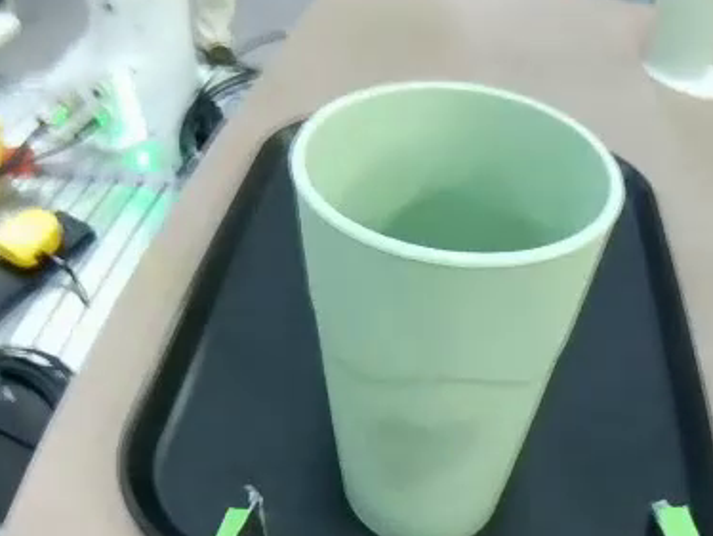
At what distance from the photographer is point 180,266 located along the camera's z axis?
1.280 ft

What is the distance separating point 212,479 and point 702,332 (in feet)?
0.889

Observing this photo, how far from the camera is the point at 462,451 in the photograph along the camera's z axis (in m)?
0.207

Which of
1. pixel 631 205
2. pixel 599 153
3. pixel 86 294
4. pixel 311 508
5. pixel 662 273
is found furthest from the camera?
pixel 86 294

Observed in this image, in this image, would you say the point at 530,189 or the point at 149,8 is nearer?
the point at 530,189

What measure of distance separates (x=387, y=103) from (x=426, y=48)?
0.446 metres

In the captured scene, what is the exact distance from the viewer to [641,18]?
0.730 metres

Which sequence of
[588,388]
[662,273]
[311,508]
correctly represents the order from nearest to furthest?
[311,508] < [588,388] < [662,273]

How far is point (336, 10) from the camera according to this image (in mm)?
696

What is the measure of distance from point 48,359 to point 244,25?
8.829 feet

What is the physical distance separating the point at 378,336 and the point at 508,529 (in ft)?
0.457

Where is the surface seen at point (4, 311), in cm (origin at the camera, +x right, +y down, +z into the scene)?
(-31.5, 3.3, 56.5)

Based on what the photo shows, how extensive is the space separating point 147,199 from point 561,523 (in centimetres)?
54.7

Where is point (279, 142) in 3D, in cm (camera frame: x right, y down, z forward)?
(-5.4, -8.7, 47.2)

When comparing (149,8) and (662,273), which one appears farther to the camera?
(149,8)

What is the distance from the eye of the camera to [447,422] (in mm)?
194

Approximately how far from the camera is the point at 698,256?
40.3cm

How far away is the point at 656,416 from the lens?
308 millimetres

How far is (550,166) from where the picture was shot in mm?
202

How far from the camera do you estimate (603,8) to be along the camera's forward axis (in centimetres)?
74.3

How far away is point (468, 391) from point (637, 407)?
172 millimetres

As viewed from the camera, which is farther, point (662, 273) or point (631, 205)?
point (631, 205)

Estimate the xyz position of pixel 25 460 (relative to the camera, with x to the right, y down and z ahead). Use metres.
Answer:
(-0.237, 0.129, 0.439)
